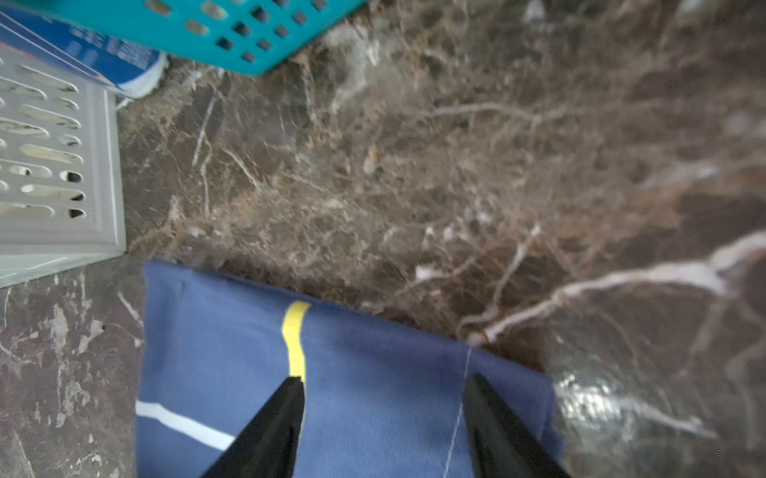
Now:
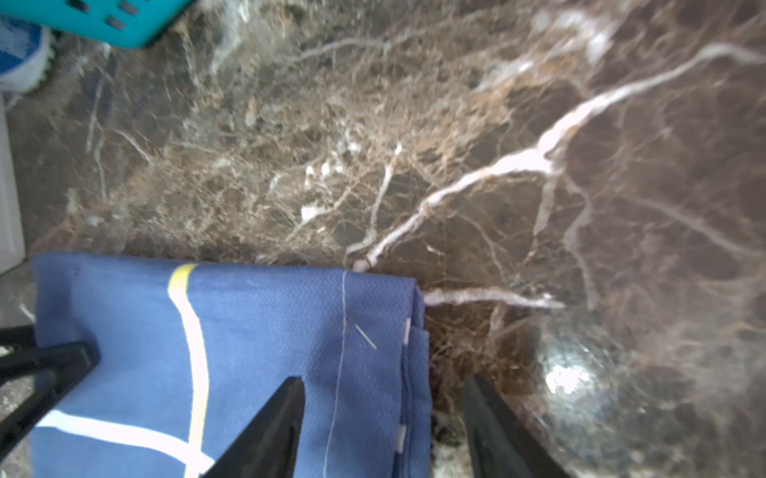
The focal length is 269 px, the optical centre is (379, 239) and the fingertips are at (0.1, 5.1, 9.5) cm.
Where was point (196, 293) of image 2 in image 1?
[309, 338]
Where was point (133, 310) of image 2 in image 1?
[237, 334]
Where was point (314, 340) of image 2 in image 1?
[428, 409]
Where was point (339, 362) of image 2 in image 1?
[452, 434]
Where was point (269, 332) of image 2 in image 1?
[377, 389]
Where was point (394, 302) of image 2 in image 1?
[530, 399]
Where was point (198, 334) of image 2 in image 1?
[301, 372]
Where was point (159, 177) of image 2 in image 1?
[265, 204]
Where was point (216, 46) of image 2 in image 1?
[338, 85]
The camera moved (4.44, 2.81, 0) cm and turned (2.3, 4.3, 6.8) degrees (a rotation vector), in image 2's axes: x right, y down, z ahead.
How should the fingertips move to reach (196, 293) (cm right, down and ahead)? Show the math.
In image 1: (309, 338)
Lens distortion: small
Without the rotation = (309, 338) rotated by (-2.3, -4.3, -6.8) degrees = (299, 362)
Parallax in x = 299 - 196 = 103 px
Pixels from centre = 299 - 379 = -80 px
Depth = (focal length * move right - pixels from centre * move ahead) / parallax = (269 * 4.44 - (-80) * 0) / 103 = (1194.36 - 0) / 103 = 1194.36 / 103 = 11.6 cm
Right of the camera ≈ -8.0 cm
Down from the camera ≈ 2.2 cm
Offset = (right, down, depth) - fingertips = (-8.0, 2.2, 11.6) - (0.1, 5.1, 9.5) = (-8.1, -2.9, 2.1) cm
Is that point where the fingertips would close? no
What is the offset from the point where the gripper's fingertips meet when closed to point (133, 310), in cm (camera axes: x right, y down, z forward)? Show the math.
In image 1: (237, 334)
Lens distortion: small
Without the rotation = (237, 334) rotated by (-2.3, -4.3, -6.8) degrees = (221, 369)
Parallax in x = 221 - 133 = 88 px
Pixels from centre = 221 - 379 = -158 px
Depth = (focal length * move right - pixels from centre * move ahead) / parallax = (269 * 4.44 - (-158) * 0) / 88 = (1194.36 - 0) / 88 = 1194.36 / 88 = 13.6 cm
Right of the camera ≈ -12.5 cm
Down from the camera ≈ 3.3 cm
Offset = (right, down, depth) - fingertips = (-12.5, 3.3, 13.6) - (0.1, 5.1, 9.5) = (-12.6, -1.8, 4.1) cm
Is that point where the fingertips would close? no
